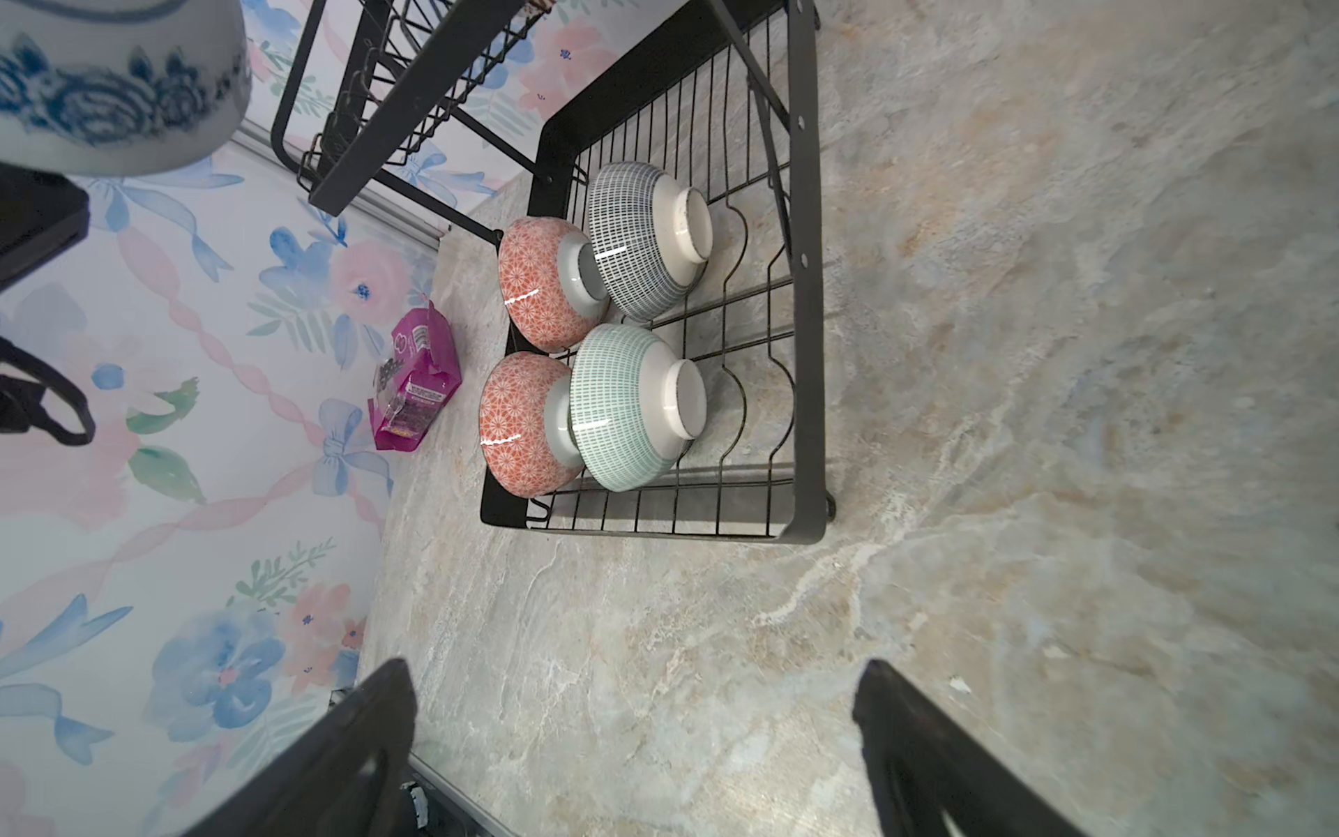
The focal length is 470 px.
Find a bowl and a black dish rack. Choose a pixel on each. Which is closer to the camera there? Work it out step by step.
Bowl: pixel (639, 393), depth ≈ 29.5 cm
Black dish rack: pixel (685, 109), depth ≈ 46.5 cm
Comparison: 29.5 < 46.5
Closer: bowl
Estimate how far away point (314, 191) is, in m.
0.317
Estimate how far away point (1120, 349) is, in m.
0.225
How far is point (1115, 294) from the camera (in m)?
0.231
